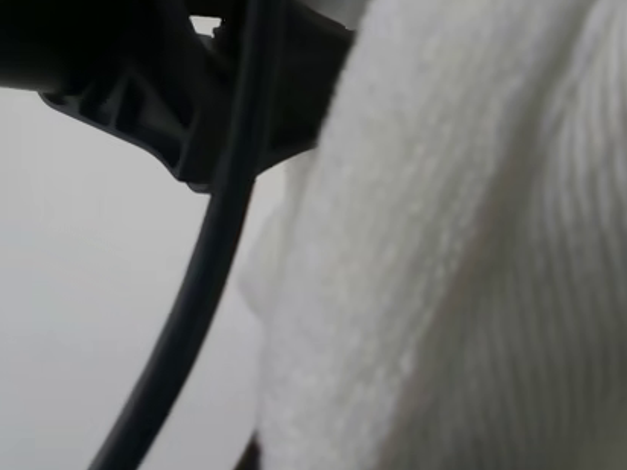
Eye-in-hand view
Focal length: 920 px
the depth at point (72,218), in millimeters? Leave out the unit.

379

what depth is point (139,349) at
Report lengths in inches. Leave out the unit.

14.1

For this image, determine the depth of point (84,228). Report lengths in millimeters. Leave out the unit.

375

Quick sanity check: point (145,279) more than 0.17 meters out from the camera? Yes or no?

yes

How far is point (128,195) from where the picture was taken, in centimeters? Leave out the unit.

35.5

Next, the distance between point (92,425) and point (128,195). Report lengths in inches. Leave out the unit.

3.8

